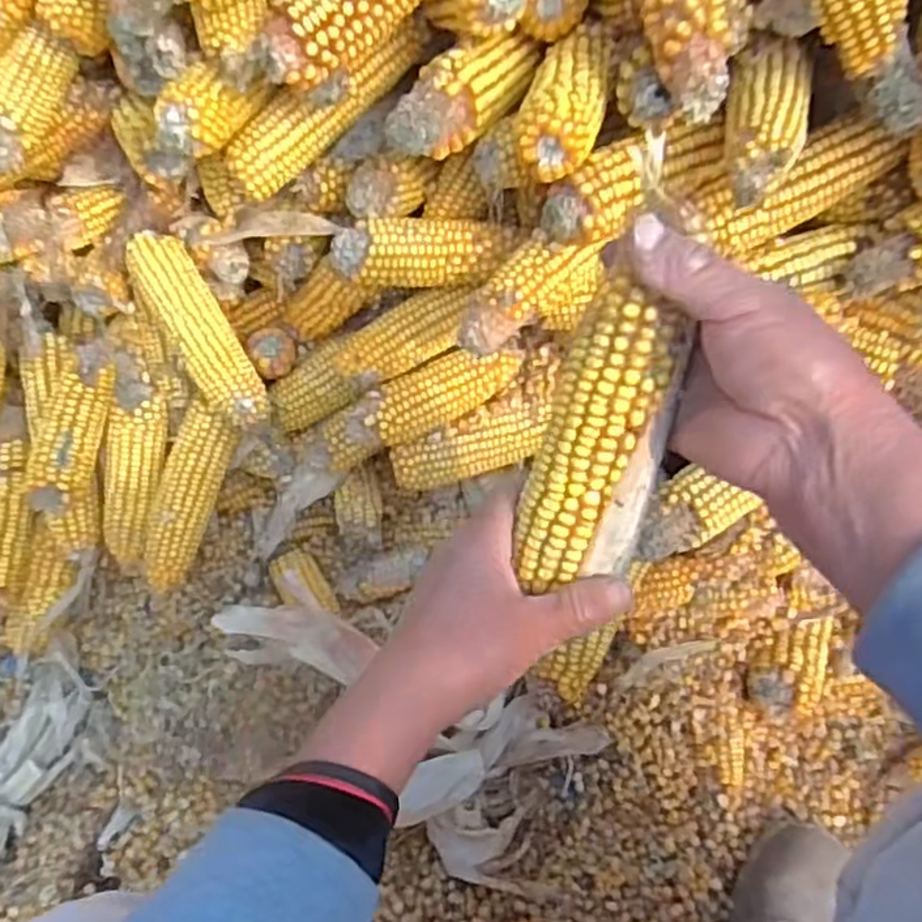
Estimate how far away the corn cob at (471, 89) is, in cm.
52.9
